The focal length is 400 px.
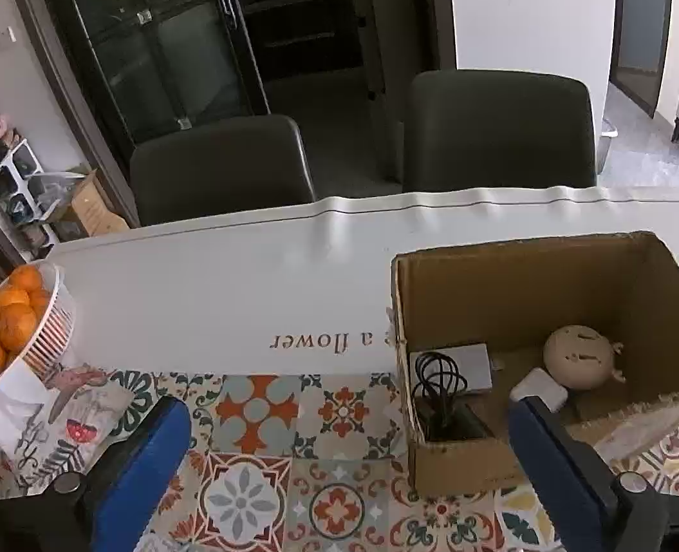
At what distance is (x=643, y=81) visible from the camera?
2.434 meters

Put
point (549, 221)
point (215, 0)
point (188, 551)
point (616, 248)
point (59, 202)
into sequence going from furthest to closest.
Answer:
point (59, 202), point (215, 0), point (549, 221), point (188, 551), point (616, 248)

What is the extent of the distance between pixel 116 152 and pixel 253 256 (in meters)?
1.519

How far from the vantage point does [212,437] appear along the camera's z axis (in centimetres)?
38.2

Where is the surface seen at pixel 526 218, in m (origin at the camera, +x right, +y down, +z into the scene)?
(0.268, -0.084, 0.520)

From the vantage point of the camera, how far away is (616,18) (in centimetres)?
226.2

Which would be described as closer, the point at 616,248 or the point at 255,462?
the point at 616,248

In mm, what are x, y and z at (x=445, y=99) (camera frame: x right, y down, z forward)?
(194, -329, 666)

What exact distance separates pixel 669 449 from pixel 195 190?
2.651 ft

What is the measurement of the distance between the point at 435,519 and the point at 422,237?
35.6cm

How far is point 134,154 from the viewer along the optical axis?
694 millimetres

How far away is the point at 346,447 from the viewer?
353 mm

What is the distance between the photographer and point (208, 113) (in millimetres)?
1532

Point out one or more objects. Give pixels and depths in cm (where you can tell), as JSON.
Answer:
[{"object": "cardboard box", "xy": [457, 460], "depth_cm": 20.6}, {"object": "white cube", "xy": [538, 393]}, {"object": "cabled adapter", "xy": [454, 367]}]

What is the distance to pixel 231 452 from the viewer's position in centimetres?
36.7

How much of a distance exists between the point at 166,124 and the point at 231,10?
0.624m

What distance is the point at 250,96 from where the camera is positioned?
143.9cm

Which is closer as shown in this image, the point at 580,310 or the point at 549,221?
the point at 580,310
